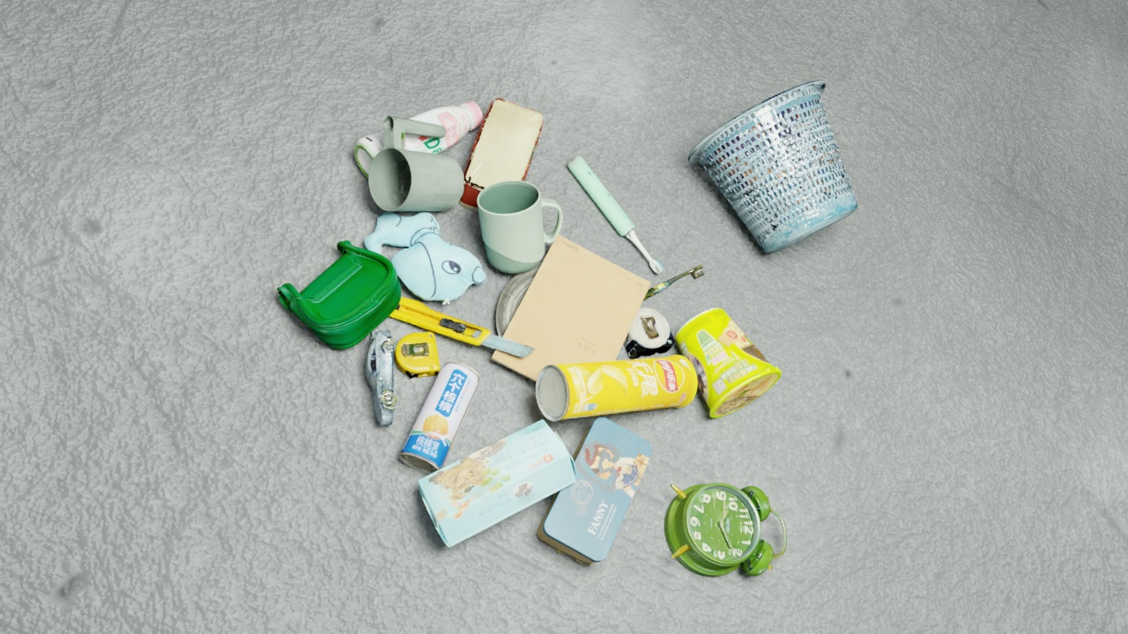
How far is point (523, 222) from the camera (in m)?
1.059
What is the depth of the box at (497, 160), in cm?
117.7
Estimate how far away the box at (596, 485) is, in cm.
100.0
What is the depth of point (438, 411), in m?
0.972
